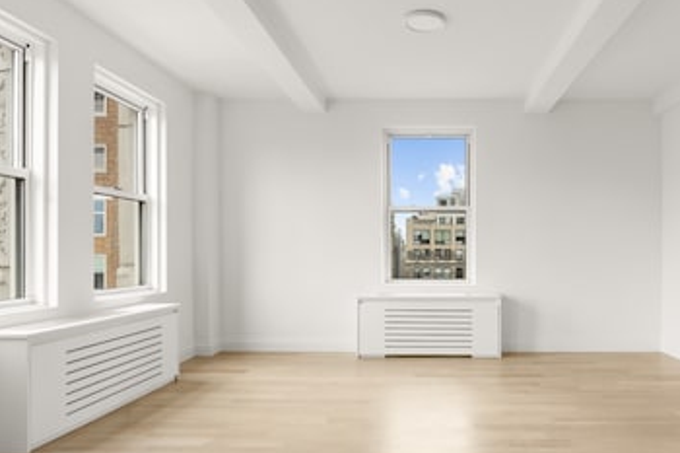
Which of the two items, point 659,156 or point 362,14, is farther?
point 659,156

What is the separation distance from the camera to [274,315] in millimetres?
6615

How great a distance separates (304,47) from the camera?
5.02 meters

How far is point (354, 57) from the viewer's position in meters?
5.21

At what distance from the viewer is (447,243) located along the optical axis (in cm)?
658

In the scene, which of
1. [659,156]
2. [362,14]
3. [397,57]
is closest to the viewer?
[362,14]

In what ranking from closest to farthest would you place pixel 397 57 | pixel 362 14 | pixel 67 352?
pixel 67 352 < pixel 362 14 < pixel 397 57

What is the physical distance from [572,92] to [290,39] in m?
3.06

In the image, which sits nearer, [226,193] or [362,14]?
[362,14]

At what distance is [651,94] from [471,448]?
15.3 ft

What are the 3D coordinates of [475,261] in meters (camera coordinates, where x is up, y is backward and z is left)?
(-0.38, -6.40, -1.47)

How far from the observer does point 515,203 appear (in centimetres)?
636

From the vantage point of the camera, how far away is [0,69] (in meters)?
3.92

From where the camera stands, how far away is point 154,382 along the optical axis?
4739 mm

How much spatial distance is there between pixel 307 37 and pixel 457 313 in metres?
3.03

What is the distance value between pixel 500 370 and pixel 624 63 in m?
2.89

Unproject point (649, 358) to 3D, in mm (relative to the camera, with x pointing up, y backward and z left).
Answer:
(-1316, -5674, -3090)

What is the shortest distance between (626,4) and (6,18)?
11.8 ft

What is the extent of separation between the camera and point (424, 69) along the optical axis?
547cm

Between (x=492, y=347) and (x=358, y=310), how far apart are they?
1419mm

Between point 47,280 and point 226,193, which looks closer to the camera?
point 47,280

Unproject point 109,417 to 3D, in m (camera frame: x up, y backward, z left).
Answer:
(-1.23, -3.99, 1.46)

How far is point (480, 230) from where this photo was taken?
21.0 feet
